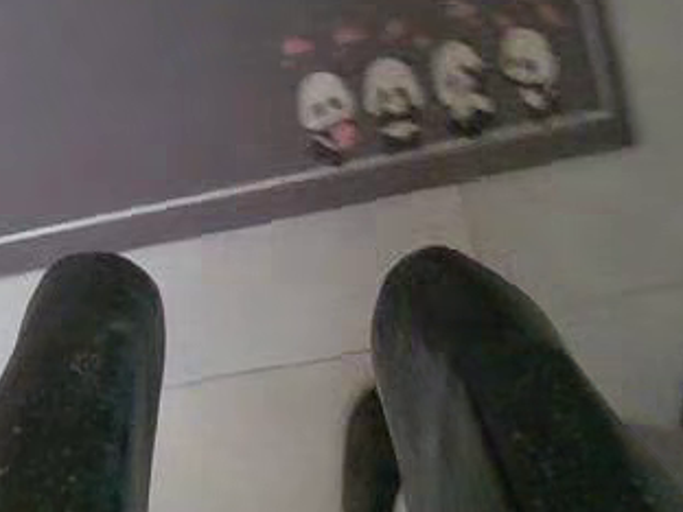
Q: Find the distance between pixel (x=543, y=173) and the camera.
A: approx. 67.0 cm
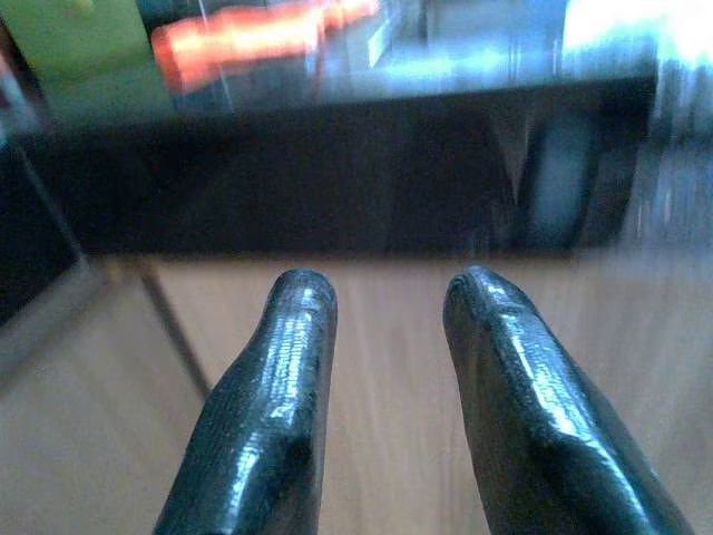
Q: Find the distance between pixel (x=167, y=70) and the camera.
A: approx. 39.8 cm
